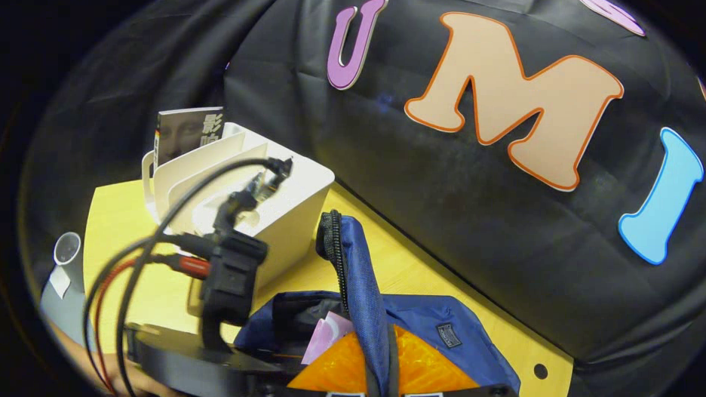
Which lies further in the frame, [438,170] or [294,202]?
[438,170]

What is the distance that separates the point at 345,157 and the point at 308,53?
38.5 centimetres

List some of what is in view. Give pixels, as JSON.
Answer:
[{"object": "schoolbag", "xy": [460, 330]}, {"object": "white bookshelf", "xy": [277, 209]}, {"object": "purple book", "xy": [323, 333]}]

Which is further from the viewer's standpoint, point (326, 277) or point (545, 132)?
point (326, 277)

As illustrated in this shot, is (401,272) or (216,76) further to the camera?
(216,76)

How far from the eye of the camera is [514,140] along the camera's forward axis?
12.95 inches

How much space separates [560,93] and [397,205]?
458mm

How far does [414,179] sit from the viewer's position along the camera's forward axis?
51.3 cm

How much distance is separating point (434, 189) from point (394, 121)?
190 mm

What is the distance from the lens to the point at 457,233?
48.3cm

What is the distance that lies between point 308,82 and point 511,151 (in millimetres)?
578

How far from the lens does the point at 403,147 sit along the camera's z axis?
0.50 metres

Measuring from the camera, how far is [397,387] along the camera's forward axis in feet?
0.21

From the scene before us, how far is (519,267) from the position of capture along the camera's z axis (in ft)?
1.28

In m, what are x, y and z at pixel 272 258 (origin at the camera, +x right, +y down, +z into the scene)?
(-0.127, 0.101, 0.348)

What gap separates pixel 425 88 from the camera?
41.1cm

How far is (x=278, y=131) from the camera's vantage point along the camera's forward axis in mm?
829

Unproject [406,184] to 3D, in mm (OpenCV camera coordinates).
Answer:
(121, -37, 534)
